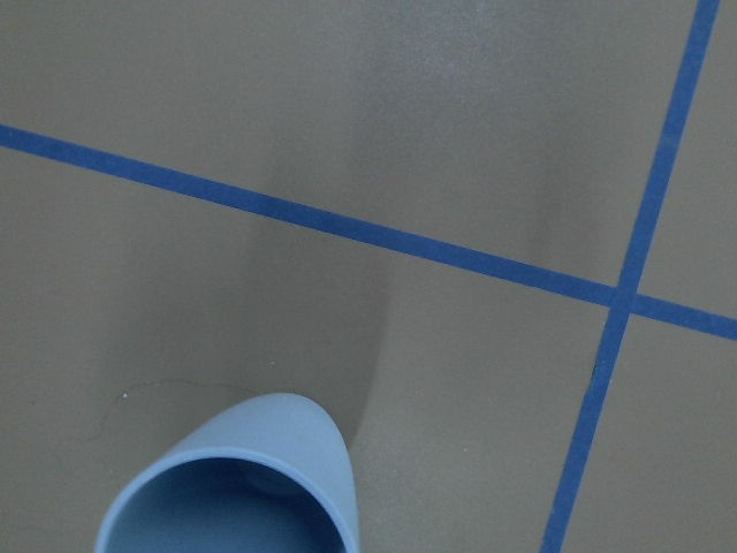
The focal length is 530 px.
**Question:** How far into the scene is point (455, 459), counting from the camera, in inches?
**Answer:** I'd estimate 10.3 inches.

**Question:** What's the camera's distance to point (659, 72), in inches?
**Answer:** Point (659, 72) sits about 9.8 inches away.

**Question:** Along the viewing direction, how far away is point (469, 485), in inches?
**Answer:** Roughly 10.3 inches from the viewpoint.

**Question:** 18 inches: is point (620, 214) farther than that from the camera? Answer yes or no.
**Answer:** no

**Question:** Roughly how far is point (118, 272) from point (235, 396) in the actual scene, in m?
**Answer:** That's roughly 0.083 meters.

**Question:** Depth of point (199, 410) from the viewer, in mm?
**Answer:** Its depth is about 260 millimeters.

